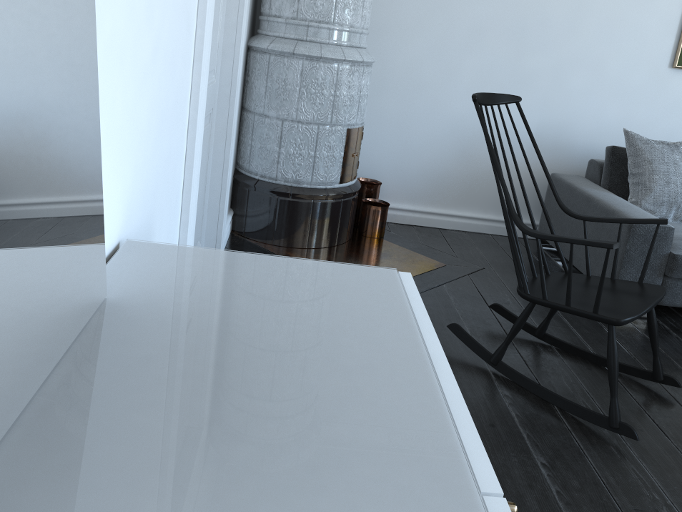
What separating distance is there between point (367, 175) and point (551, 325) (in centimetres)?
156

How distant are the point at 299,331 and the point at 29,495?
4138 millimetres

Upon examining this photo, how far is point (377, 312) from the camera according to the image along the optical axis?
9938 millimetres

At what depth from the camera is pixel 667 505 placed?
6.19ft

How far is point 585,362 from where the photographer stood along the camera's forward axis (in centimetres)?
264

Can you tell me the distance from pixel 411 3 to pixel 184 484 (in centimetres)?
756

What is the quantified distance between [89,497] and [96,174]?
355 inches

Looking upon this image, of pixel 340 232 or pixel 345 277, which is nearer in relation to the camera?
pixel 340 232

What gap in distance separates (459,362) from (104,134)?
1817mm

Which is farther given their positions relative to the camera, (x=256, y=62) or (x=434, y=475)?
(x=434, y=475)

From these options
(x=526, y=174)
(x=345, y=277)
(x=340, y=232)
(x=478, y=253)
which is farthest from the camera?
(x=345, y=277)

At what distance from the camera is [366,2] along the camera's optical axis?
3.18 metres

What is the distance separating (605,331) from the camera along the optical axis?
2.96 meters

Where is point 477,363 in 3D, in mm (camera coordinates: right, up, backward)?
(524, -408, -2503)

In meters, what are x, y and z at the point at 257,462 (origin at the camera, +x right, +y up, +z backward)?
(-1.19, -2.88, -9.30)

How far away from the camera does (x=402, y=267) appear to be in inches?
132

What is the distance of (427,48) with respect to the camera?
3.74 metres

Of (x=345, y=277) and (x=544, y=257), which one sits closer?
(x=544, y=257)

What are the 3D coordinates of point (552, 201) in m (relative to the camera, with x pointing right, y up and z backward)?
(1.29, 0.34, -3.87)

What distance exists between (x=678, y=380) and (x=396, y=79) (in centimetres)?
224

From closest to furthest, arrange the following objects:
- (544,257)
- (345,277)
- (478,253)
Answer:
(544,257), (478,253), (345,277)

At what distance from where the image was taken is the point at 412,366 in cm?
963

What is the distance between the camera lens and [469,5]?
366 cm
